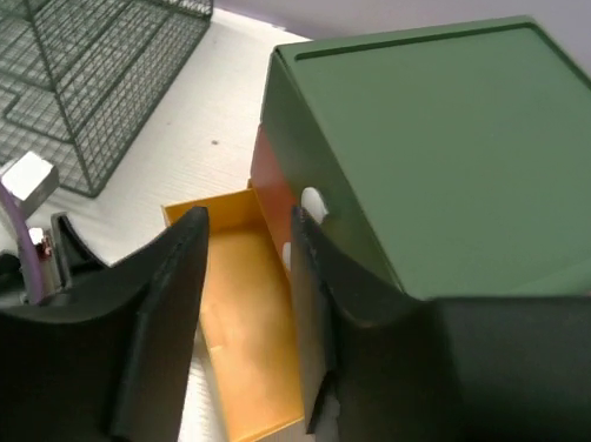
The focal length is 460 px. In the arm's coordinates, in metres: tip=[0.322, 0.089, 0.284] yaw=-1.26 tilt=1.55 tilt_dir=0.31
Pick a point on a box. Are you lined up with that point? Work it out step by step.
Box: pixel (444, 148)
Where the gripper would land if lowered straight down: (213, 393)
Gap right in the image ≈ 0.107 m
Gap up in the image ≈ 0.080 m
Image right, in the arm's axes = (cos(yaw), sin(yaw)) = (cos(-1.26), sin(-1.26)) = (0.306, -0.952)
Image up, in the arm's axes = (-sin(yaw), cos(yaw)) = (0.952, 0.306)
Move = gap right · image right + gap up · image up = 0.107 · (0.306, -0.952) + 0.080 · (0.952, 0.306) = (0.109, -0.077) m
New position = tip + move = (0.322, 0.089) + (0.109, -0.077) = (0.431, 0.012) m
Distance to move = √(0.109² + (-0.077)²) = 0.133 m
Lined up (within 0.02 m)? 0.133 ≥ 0.02, so no
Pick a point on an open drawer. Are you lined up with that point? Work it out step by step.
Open drawer: pixel (250, 314)
Where the gripper would land if lowered straight down: (213, 393)
Gap right in the image ≈ 0.027 m
Gap up in the image ≈ 0.065 m
Image right, in the arm's axes = (cos(yaw), sin(yaw)) = (cos(-1.26), sin(-1.26)) = (0.306, -0.952)
Image up, in the arm's axes = (-sin(yaw), cos(yaw)) = (0.952, 0.306)
Move = gap right · image right + gap up · image up = 0.027 · (0.306, -0.952) + 0.065 · (0.952, 0.306) = (0.070, -0.006) m
New position = tip + move = (0.322, 0.089) + (0.070, -0.006) = (0.392, 0.083) m
Distance to move = √(0.070² + (-0.006)²) = 0.070 m
Lined up (within 0.02 m)? 0.070 ≥ 0.02, so no
